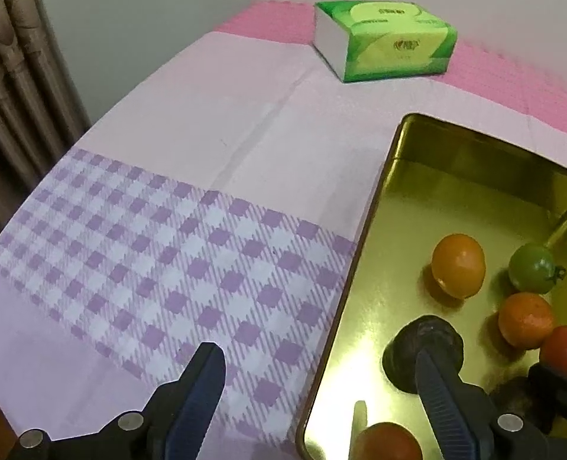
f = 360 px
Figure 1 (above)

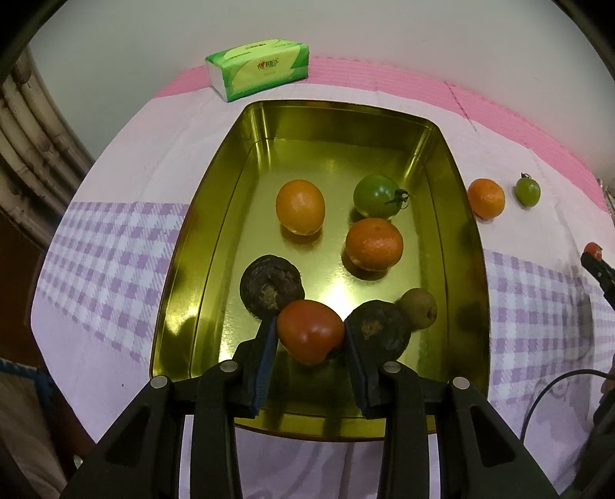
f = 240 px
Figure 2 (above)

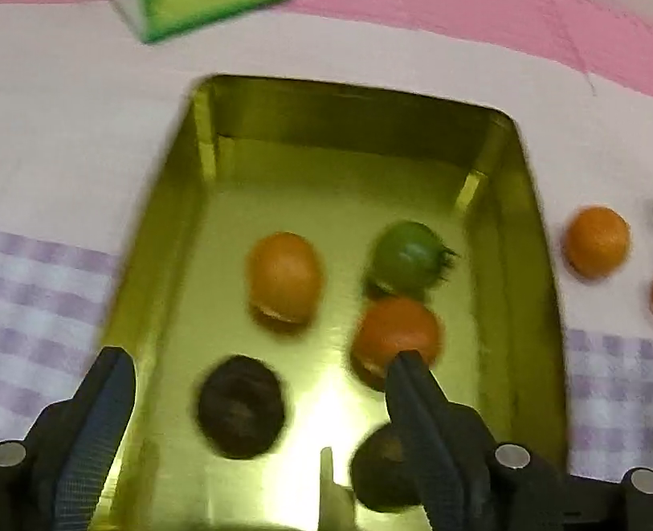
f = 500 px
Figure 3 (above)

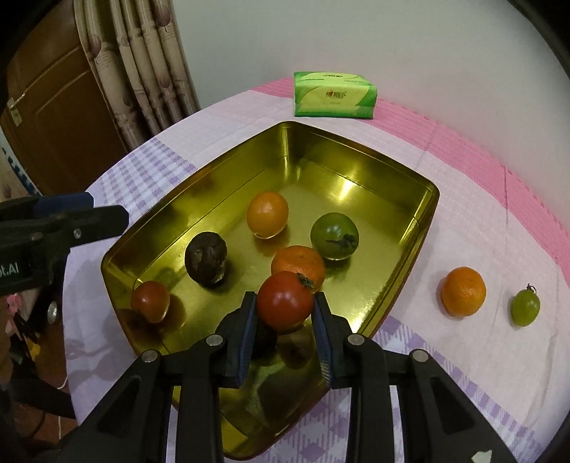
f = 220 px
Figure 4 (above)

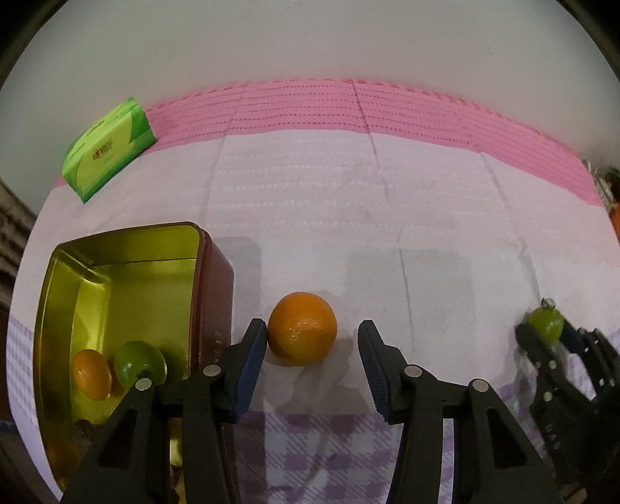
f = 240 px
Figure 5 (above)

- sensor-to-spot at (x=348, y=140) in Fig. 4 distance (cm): 18.6
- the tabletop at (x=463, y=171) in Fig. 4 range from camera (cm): 22.6
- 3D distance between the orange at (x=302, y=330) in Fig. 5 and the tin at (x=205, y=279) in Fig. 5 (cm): 5.2
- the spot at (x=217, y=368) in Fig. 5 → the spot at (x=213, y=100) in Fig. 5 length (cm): 35.3
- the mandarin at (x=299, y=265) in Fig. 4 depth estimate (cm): 13.7
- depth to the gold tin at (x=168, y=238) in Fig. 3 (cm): 22.8
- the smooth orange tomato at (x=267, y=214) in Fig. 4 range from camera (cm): 16.6
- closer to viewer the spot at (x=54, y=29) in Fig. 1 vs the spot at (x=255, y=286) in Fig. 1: spot at (x=255, y=286) in Fig. 1
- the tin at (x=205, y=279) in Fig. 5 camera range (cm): 10.6
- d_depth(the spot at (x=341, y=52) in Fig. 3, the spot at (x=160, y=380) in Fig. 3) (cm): 13.2
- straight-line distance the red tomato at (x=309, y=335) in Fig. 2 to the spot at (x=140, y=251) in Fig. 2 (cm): 16.6
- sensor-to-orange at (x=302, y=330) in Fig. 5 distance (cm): 11.0
